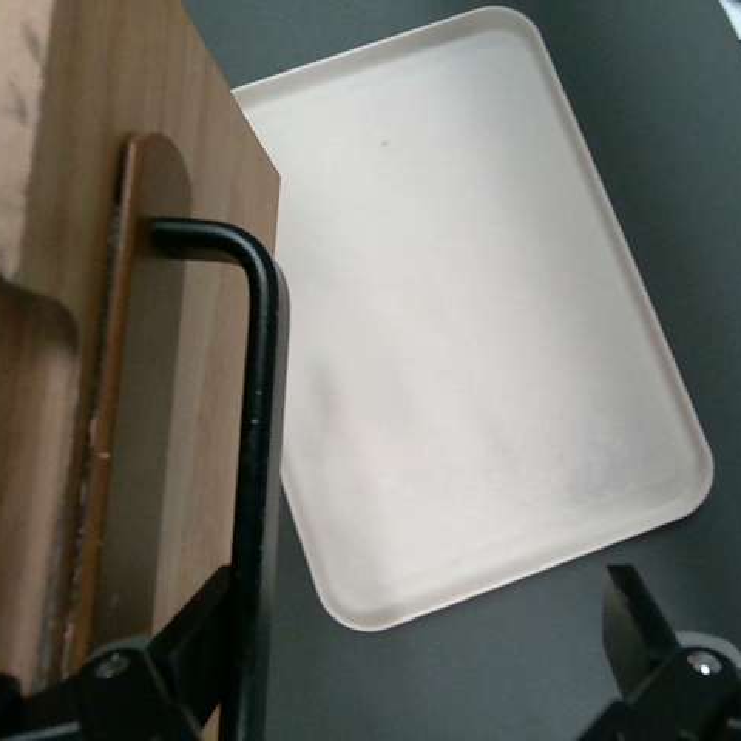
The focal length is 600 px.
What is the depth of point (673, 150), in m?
0.425
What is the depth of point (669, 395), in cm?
40.1
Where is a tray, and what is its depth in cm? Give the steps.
Location: (466, 307)
Opposite edges: (341, 55), (532, 573)
Span in pixels = √((532 − 341)² + (573 − 55)²) = 552 px
Real span ≈ 38.6 cm
Distance = focal length × real span ÷ span in pixels = 600 × 38.6 ÷ 552 = 42.0 cm
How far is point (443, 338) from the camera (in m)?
0.403
